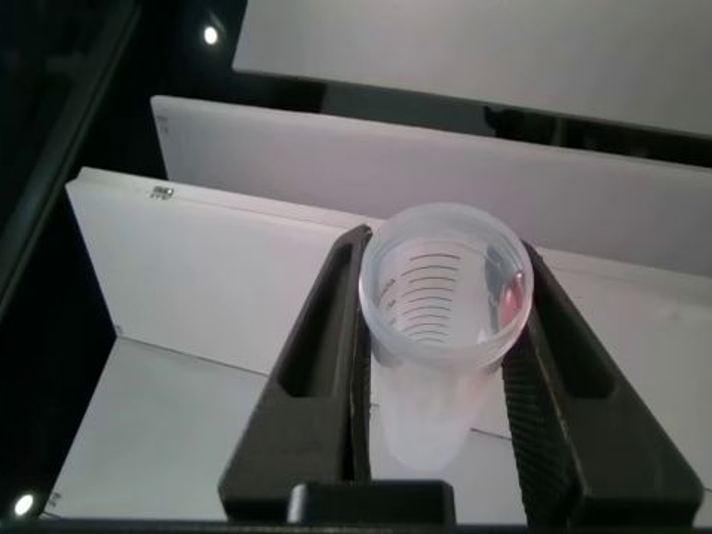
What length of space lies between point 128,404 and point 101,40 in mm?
1998

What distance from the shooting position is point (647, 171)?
0.87 meters

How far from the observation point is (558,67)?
1.30m

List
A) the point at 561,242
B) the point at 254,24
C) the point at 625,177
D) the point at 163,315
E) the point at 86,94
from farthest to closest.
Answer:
the point at 86,94, the point at 254,24, the point at 163,315, the point at 561,242, the point at 625,177

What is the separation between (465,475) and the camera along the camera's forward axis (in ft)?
3.09

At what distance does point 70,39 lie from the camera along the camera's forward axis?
243.6 centimetres

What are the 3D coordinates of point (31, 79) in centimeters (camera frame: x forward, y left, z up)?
(240.0, 157.0, 91.2)

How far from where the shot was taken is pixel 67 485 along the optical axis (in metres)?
1.16

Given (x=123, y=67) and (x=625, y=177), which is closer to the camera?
(x=625, y=177)

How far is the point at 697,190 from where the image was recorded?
2.812 feet

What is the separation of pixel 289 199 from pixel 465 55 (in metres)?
0.67

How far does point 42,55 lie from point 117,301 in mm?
1856

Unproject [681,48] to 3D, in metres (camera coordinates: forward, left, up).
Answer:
(1.240, -0.886, 0.595)

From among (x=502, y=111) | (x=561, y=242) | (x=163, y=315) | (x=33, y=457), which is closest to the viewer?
(x=561, y=242)

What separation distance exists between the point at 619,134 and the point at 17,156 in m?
2.70

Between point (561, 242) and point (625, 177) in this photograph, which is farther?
point (561, 242)

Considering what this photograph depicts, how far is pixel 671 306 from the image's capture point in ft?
2.31

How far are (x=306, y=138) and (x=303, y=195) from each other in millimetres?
136

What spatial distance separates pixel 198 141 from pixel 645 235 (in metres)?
1.02

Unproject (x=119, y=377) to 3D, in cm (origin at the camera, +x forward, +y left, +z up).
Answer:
(125.4, 60.1, -28.2)

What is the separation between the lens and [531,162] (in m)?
0.94

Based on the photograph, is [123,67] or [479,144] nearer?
[479,144]

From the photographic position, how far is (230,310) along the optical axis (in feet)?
3.58
